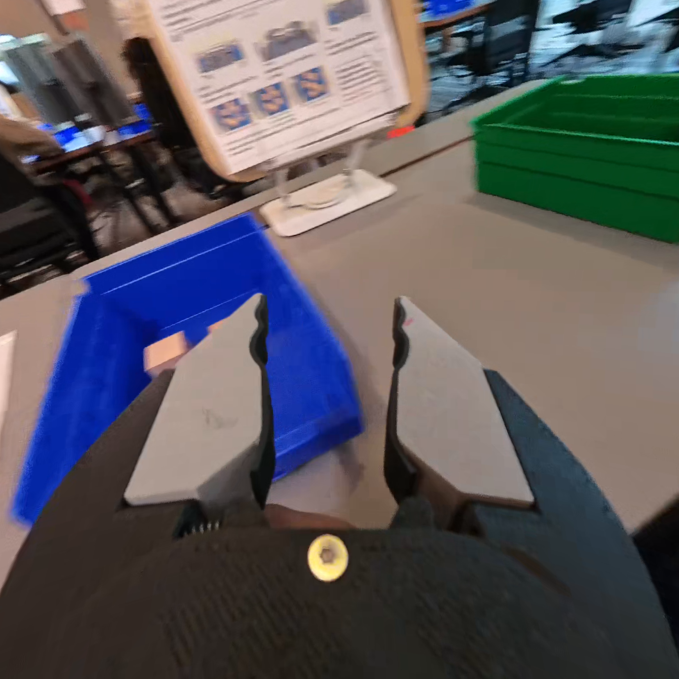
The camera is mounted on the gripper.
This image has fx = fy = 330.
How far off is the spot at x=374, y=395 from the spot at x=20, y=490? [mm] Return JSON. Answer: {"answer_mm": 253}
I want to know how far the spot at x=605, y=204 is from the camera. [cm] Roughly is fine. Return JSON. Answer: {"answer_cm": 39}
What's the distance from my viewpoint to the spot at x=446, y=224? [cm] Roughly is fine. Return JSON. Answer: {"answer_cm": 48}
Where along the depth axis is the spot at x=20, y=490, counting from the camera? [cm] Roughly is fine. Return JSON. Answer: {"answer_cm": 19}
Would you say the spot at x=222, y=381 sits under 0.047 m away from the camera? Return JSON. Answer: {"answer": false}
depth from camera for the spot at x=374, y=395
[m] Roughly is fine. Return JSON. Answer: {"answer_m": 0.31}
